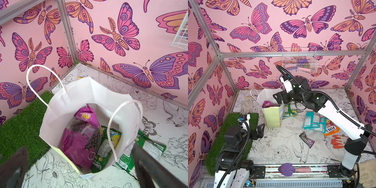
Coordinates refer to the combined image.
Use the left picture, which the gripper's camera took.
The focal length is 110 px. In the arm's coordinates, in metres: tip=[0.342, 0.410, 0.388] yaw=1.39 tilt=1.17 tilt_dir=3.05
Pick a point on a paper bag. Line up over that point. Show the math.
Paper bag: pixel (88, 100)
Spot straight below the gripper: (101, 176)
Gap right in the image ≈ -0.010 m
Gap up in the image ≈ 0.198 m
Image right, in the arm's axes = (cos(yaw), sin(yaw)) = (cos(1.39), sin(1.39)) = (0.180, 0.984)
Image up, in the arm's axes = (-sin(yaw), cos(yaw)) = (-0.984, 0.180)
Move = gap right × image right + gap up × image up = -0.010 × (0.180, 0.984) + 0.198 × (-0.984, 0.180) = (-0.197, 0.026) m
Goal = tip + move = (0.342, 0.410) + (-0.197, 0.026) = (0.145, 0.436) m
Length of the move = √((-0.197)² + 0.026²) = 0.199 m
Lined up before the move (within 0.02 m)? 0.199 ≥ 0.02, so no
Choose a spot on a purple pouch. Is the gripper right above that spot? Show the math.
Purple pouch: pixel (81, 140)
Spot straight below the gripper: (101, 176)
Gap right in the image ≈ -0.039 m
Gap up in the image ≈ 0.076 m
Image right, in the arm's axes = (cos(yaw), sin(yaw)) = (cos(1.39), sin(1.39)) = (0.180, 0.984)
Image up, in the arm's axes = (-sin(yaw), cos(yaw)) = (-0.984, 0.180)
Move = gap right × image right + gap up × image up = -0.039 × (0.180, 0.984) + 0.076 × (-0.984, 0.180) = (-0.082, -0.025) m
Goal = tip + move = (0.342, 0.410) + (-0.082, -0.025) = (0.260, 0.385) m
Length of the move = √((-0.082)² + (-0.025)²) = 0.086 m
Lined up (within 0.02 m)? 0.086 ≥ 0.02, so no
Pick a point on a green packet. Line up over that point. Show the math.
Green packet: pixel (105, 146)
Spot straight below the gripper: (101, 176)
Gap right in the image ≈ 0.030 m
Gap up in the image ≈ 0.074 m
Image right, in the arm's axes = (cos(yaw), sin(yaw)) = (cos(1.39), sin(1.39)) = (0.180, 0.984)
Image up, in the arm's axes = (-sin(yaw), cos(yaw)) = (-0.984, 0.180)
Move = gap right × image right + gap up × image up = 0.030 × (0.180, 0.984) + 0.074 × (-0.984, 0.180) = (-0.067, 0.043) m
Goal = tip + move = (0.342, 0.410) + (-0.067, 0.043) = (0.275, 0.453) m
Length of the move = √((-0.067)² + 0.043²) = 0.080 m
Lined up before the move (within 0.02 m)? 0.080 ≥ 0.02, so no
